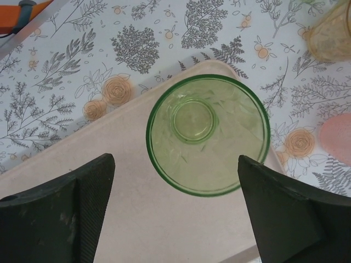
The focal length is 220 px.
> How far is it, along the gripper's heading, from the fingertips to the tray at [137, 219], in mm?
Around 17 millimetres to go.
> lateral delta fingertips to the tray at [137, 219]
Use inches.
From here, 2.1 inches to the left.
